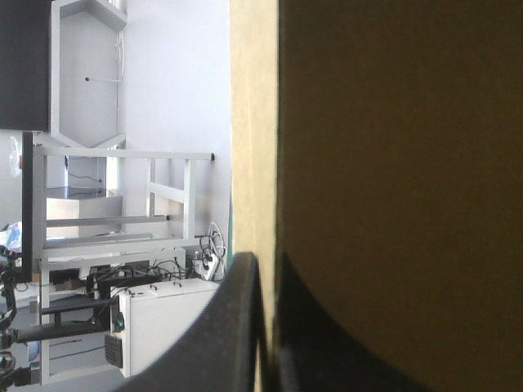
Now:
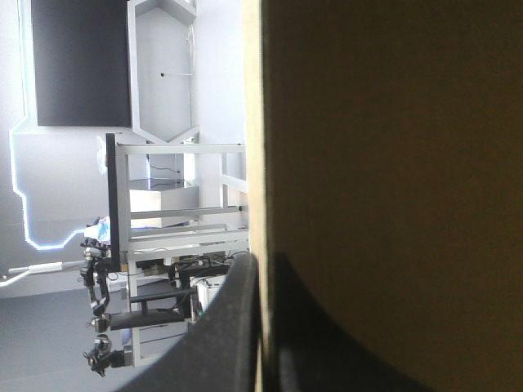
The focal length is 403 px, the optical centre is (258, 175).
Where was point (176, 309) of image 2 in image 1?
[93, 321]
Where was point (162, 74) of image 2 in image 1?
[86, 79]
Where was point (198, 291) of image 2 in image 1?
[120, 301]
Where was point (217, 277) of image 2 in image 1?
[140, 286]
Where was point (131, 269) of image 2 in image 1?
[44, 279]
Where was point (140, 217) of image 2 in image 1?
[55, 225]
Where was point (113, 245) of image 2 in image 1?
[25, 252]
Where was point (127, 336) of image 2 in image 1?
[35, 352]
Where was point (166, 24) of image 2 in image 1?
[94, 26]
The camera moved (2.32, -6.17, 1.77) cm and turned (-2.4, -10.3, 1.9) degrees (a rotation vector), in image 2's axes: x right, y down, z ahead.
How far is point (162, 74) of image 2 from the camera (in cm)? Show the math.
Match in image 1: (86, 79)
Lens distortion: small
Without the rotation = (86, 79) rotated by (2.4, 10.3, -1.9) degrees = (162, 71)
Parallax in y = 71 - 74 = -3 px, too small to triangulate
Estimated depth ≈ 592.1 cm
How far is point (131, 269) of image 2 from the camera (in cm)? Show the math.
Match in image 1: (44, 279)
Lens distortion: small
Without the rotation = (44, 279) rotated by (2.4, 10.3, -1.9) degrees = (134, 260)
Parallax in y = 260 - 269 = -9 px, too small to triangulate
Estimated depth ≈ 296.1 cm
